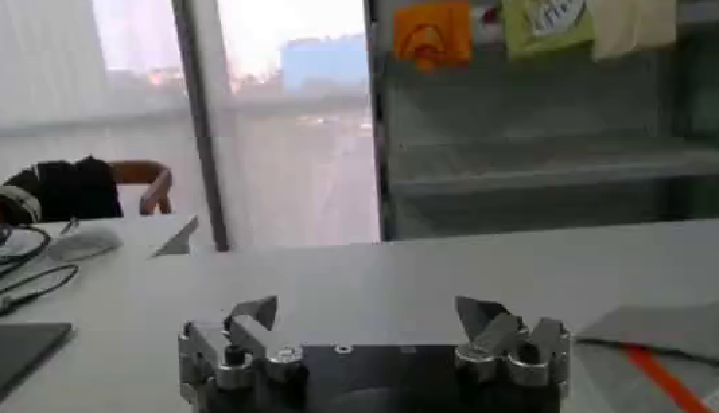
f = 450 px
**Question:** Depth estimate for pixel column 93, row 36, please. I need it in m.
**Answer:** ~1.648 meters

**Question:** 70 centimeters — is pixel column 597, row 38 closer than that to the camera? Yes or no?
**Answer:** No

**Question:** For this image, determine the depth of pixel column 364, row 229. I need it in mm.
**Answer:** ~1802 millimeters

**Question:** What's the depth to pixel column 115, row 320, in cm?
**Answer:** ~47.3 centimeters

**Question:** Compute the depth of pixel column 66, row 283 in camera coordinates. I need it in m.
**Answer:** ~0.569 meters

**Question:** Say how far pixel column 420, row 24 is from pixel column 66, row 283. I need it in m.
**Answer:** ~0.870 meters

